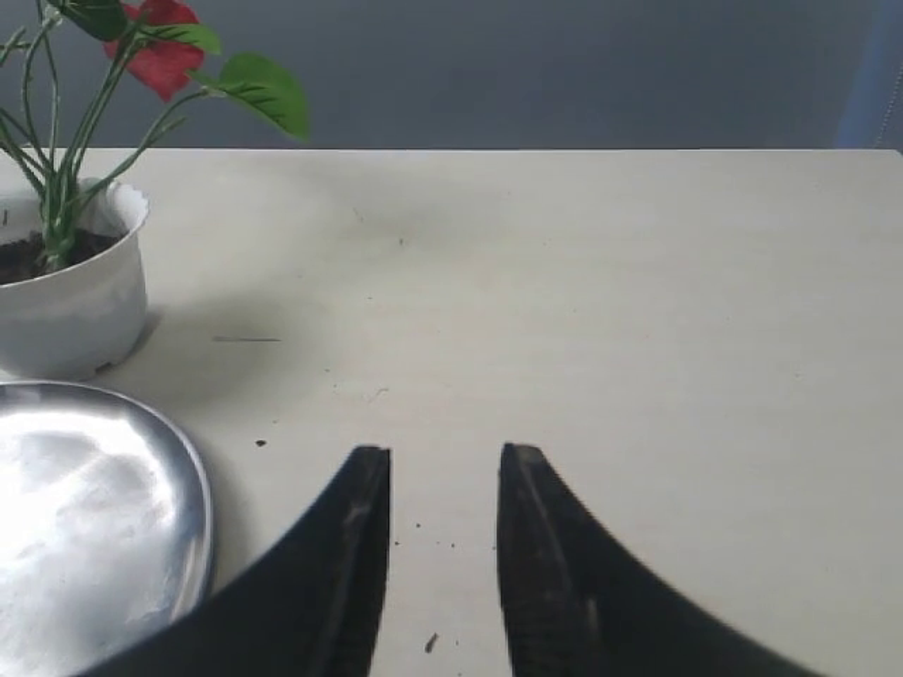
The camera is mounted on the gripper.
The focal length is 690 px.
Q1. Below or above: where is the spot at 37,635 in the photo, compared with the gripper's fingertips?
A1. below

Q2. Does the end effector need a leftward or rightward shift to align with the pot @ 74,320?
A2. left

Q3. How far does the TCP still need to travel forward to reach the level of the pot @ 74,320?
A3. approximately 25.4 cm

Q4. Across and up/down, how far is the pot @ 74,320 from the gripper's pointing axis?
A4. left 20.0 cm, down 6.6 cm

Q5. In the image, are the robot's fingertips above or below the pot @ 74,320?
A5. below

